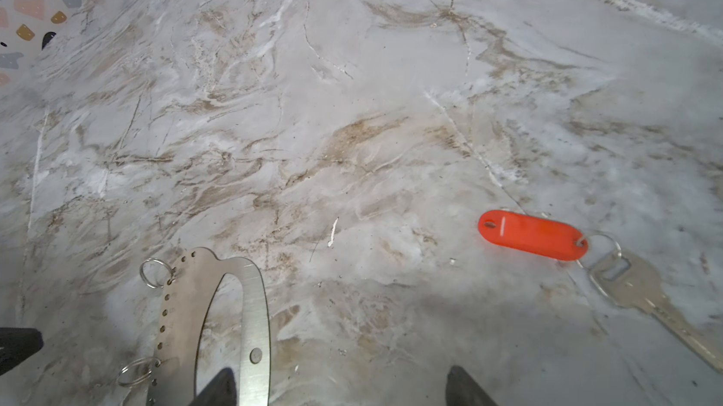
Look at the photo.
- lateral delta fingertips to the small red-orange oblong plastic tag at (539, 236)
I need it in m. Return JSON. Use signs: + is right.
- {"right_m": 0.10}
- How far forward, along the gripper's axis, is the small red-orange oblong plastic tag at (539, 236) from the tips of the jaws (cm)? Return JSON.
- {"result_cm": 7}
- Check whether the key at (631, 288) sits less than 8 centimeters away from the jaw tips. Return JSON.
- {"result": false}
